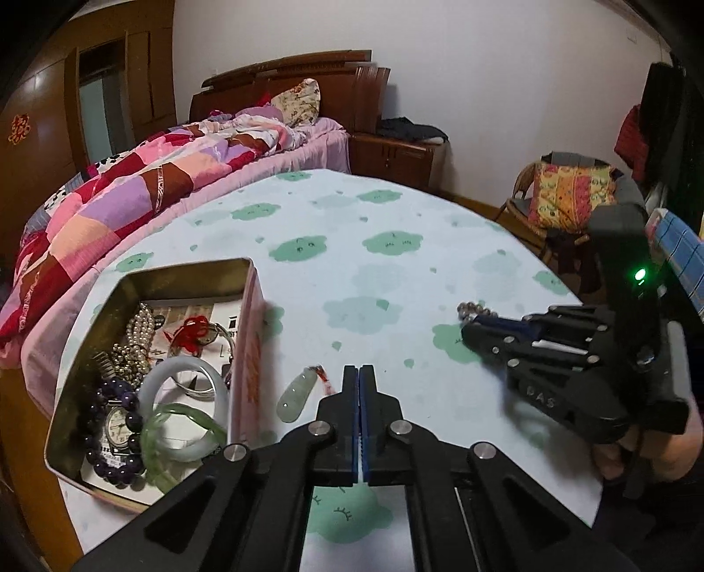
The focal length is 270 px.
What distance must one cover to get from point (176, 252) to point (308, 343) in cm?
22.6

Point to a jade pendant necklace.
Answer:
[296,396]

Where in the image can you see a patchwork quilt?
[132,189]

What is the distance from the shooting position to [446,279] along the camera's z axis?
261 mm

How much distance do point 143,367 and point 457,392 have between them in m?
0.24

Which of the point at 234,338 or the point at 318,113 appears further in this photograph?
the point at 318,113

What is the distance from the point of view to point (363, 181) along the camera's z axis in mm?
424

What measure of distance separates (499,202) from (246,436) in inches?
77.62

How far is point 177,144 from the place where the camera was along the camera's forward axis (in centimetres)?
90.2

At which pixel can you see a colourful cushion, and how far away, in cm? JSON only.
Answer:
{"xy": [568, 198], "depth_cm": 74.2}

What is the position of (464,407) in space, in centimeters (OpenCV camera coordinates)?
(7.6, 7.2, 16.7)

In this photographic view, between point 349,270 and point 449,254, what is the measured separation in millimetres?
115

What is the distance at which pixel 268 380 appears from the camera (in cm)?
18.0

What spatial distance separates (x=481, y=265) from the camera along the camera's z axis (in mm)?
275

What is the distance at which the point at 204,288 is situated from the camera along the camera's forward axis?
223mm

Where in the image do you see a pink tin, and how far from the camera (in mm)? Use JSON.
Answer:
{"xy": [253, 352], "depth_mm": 173}

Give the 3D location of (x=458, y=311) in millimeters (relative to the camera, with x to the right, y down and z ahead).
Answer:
(88, 7, 220)

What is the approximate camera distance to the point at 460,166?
1.57 meters

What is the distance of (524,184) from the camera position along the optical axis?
0.95 m

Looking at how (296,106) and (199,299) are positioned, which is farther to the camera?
(296,106)

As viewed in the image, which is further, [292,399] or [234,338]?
[234,338]
